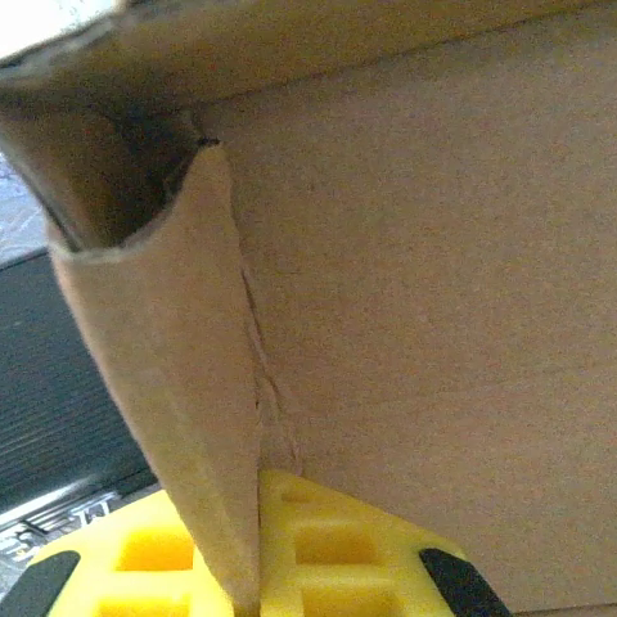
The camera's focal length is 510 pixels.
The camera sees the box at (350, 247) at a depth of 8.0 cm.
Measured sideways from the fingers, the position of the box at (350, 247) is 1.6 cm right.
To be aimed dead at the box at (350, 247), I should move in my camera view up.
